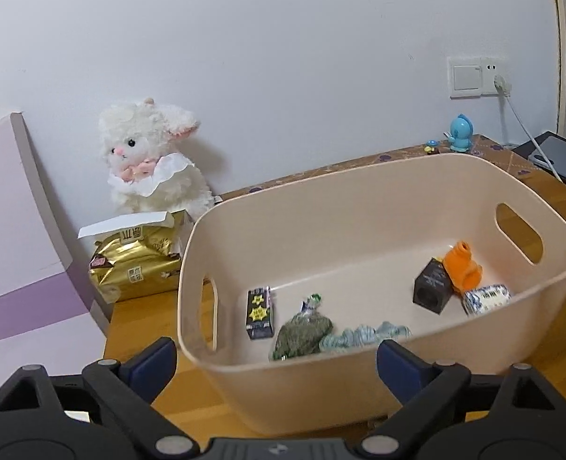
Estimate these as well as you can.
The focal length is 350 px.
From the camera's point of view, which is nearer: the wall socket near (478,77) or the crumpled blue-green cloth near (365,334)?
crumpled blue-green cloth
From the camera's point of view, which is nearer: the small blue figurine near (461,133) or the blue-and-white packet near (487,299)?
blue-and-white packet
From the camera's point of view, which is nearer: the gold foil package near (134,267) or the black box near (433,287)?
black box
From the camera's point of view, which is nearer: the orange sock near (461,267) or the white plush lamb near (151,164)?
orange sock
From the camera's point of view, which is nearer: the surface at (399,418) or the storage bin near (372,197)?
surface at (399,418)
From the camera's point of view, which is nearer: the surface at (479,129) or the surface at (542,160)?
surface at (542,160)
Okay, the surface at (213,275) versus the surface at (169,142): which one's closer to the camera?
surface at (213,275)
